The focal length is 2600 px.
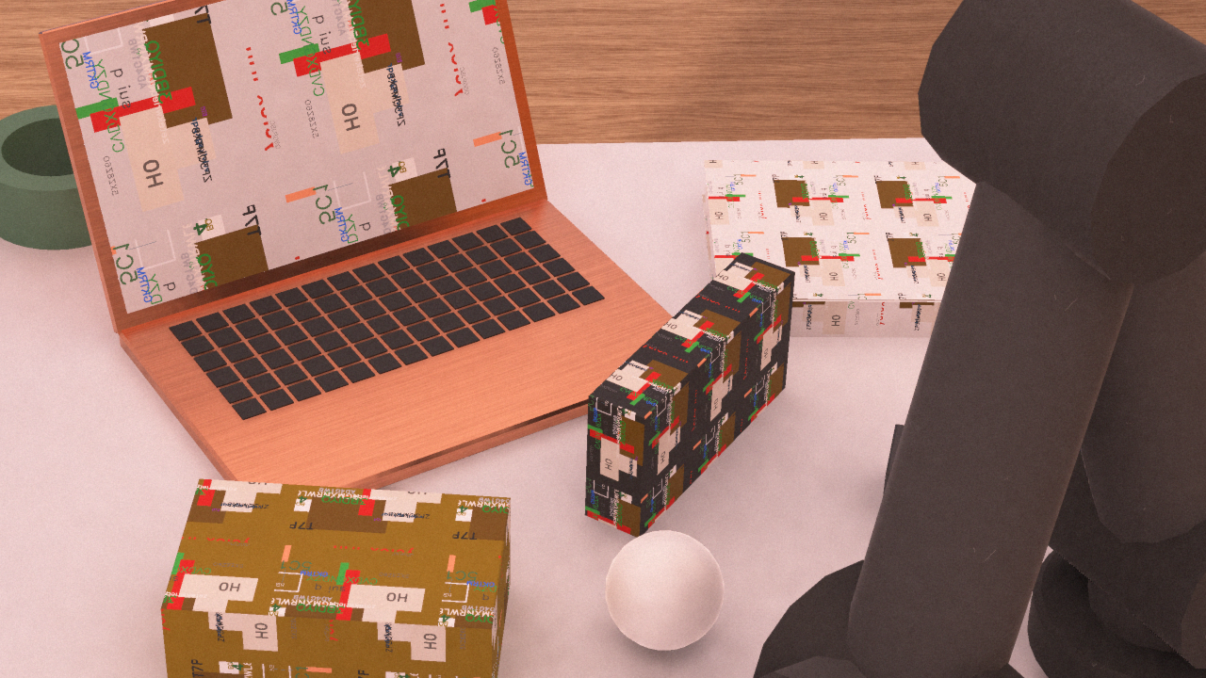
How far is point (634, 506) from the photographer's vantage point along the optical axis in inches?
60.22

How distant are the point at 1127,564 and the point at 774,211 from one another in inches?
18.59

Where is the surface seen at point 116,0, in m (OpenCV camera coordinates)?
(-0.700, -0.487, 3.735)

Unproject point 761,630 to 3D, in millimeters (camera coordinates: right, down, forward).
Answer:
(90, 166, 1481)

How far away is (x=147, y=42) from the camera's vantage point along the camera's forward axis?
1.659m

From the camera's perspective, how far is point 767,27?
372.1cm

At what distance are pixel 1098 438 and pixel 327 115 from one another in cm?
62.8

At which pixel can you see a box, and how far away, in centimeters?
[687,394], 153.0 centimeters

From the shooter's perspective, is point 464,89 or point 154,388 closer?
point 154,388

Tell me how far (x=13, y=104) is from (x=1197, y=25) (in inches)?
66.13

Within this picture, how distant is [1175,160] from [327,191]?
733mm

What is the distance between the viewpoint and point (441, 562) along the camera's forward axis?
1.418m

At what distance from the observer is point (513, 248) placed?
176.3cm

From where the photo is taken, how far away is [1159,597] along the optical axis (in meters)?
1.370

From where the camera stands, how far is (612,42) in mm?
3675

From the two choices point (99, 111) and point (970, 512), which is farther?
point (99, 111)

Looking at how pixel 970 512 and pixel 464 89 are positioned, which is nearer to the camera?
pixel 970 512

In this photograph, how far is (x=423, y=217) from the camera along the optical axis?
177.1 centimetres
